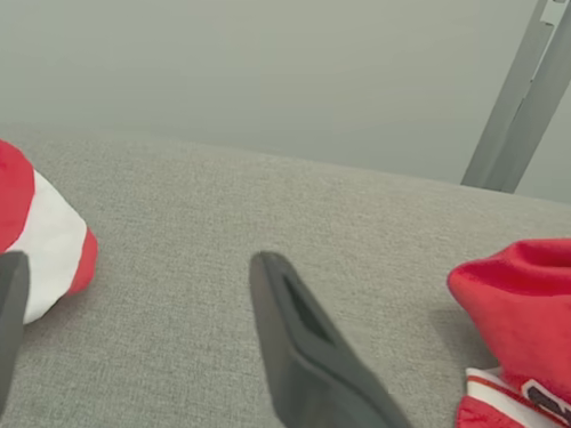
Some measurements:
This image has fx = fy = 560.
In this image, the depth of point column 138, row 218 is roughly 0.35 m.
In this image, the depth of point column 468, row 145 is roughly 0.84 m.
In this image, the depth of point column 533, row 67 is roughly 0.79 m.
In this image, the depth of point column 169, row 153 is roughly 0.46 m.
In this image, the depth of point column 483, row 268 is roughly 0.31 m.
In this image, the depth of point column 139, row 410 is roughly 0.23 m.
